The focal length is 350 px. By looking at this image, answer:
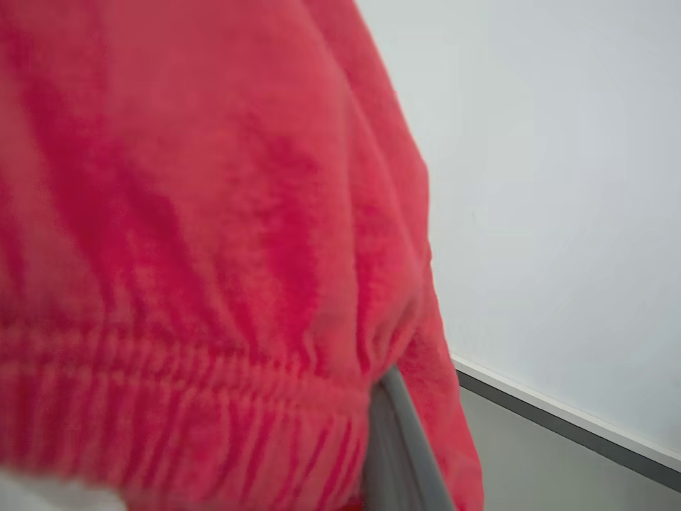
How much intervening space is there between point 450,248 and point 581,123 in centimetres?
27.4

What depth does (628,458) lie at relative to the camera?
533mm

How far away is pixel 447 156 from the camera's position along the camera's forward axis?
1.924 feet

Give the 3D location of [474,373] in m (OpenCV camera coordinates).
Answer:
(0.281, 0.249, 0.701)

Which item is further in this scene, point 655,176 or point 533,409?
point 533,409

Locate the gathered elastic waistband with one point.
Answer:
[147, 384]

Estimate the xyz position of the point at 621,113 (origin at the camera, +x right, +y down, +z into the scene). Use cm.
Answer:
(34.6, -17.6, 41.7)

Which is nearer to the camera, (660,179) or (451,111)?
(660,179)

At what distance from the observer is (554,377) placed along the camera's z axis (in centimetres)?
59.3

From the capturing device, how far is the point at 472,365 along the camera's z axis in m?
0.702

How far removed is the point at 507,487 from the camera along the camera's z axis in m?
0.513

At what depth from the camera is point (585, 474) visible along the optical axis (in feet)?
1.703

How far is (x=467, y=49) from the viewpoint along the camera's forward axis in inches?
20.12

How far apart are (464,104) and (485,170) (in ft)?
0.343

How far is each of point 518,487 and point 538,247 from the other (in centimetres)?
38.9

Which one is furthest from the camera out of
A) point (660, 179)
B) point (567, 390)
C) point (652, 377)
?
point (567, 390)

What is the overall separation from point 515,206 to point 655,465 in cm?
50.1

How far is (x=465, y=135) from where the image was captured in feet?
1.819
